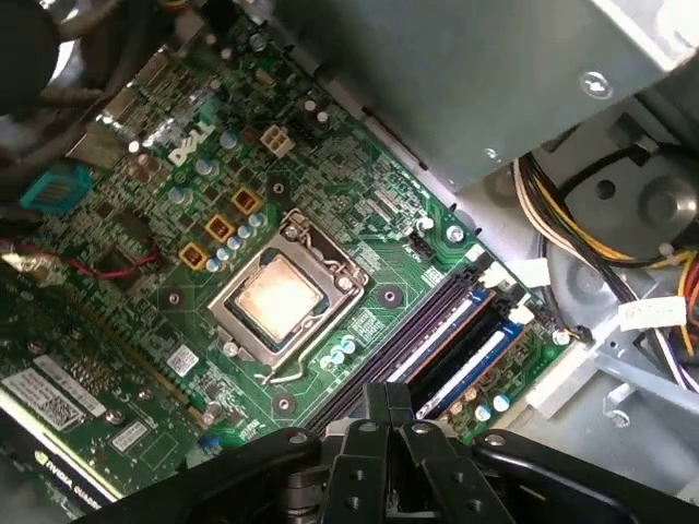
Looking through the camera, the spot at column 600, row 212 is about 217 mm away.
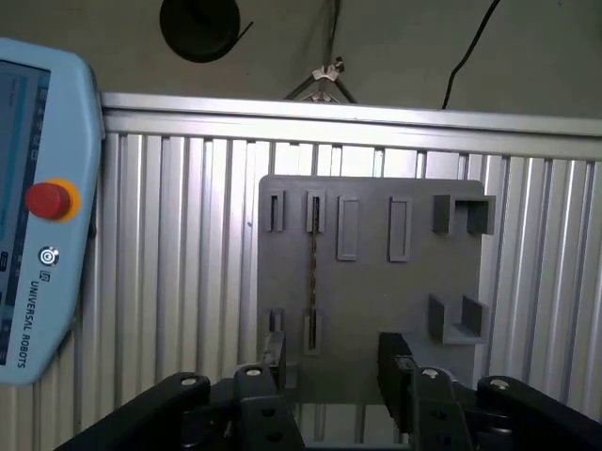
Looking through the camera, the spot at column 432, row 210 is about 339 mm away.
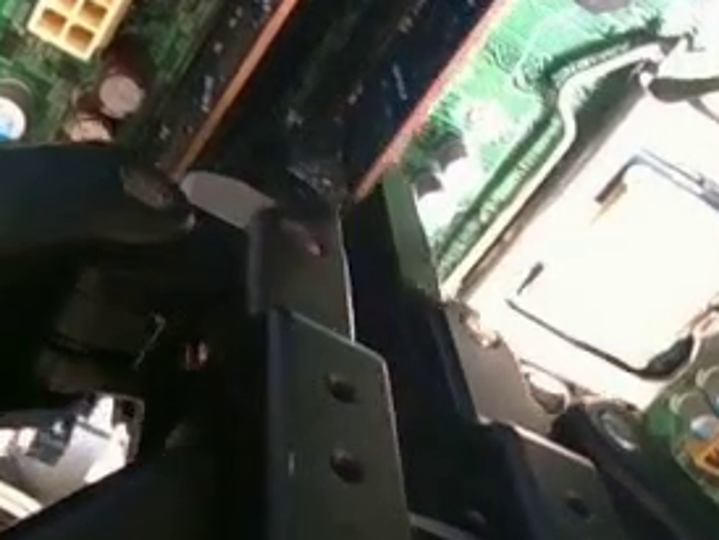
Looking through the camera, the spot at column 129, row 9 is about 152 mm away.
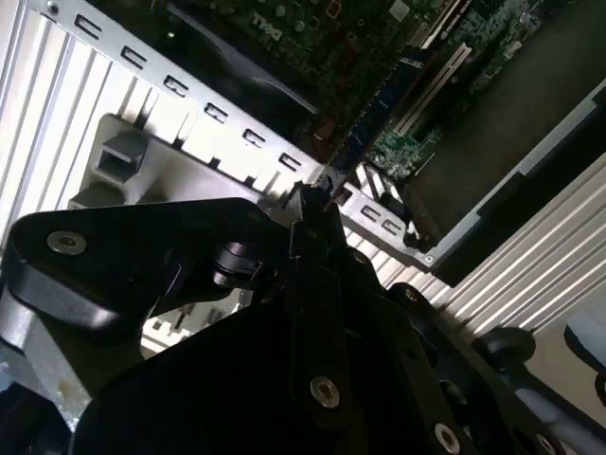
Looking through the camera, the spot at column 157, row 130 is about 361 mm away.
